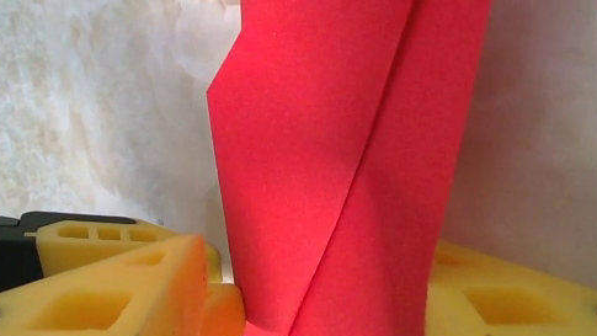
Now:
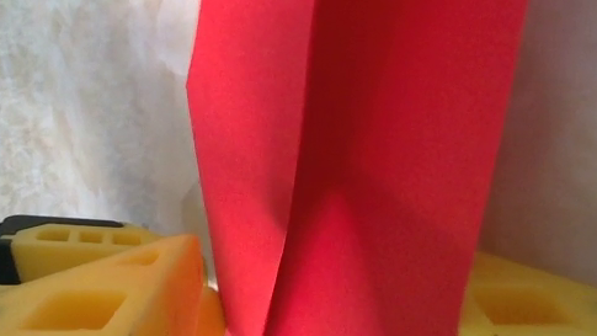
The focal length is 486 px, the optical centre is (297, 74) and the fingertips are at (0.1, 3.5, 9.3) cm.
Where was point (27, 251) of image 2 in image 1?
[50, 248]
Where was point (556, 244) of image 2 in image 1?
[539, 224]
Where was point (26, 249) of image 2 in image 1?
[49, 245]
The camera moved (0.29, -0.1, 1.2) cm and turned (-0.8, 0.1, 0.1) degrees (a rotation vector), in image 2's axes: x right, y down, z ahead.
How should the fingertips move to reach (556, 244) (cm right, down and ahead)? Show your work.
In image 1: (539, 224)
Lens distortion: small
Corrected for the turn = (539, 224) rotated by (0.8, -0.1, -0.1) degrees = (537, 216)
Shift in y = 216 − 244 = -28 px
Pixels from centre = 216 − 74 = 142 px
Depth = (focal length × move down − pixels from centre × move ahead) ÷ shift = (486 × (-0.1) − 142 × 1.2) ÷ (-28) = (-48.6 − 170.4) ÷ (-28) = -219 ÷ (-28) = 7.8 cm
Right of the camera = (x − centre x) × depth ÷ focal length = (556 − 297) × 7.8 ÷ 486 = 4.2 cm
Down from the camera = (y − centre y) × depth ÷ focal length = (244 − 74) × 7.8 ÷ 486 = 2.7 cm
From the fingertips = (right, down, depth) − fingertips = (4.2, 2.7, 7.8) − (0.1, 3.5, 9.3) = (4.1, -0.8, -1.5) cm
Is that point where the fingertips would close? maybe
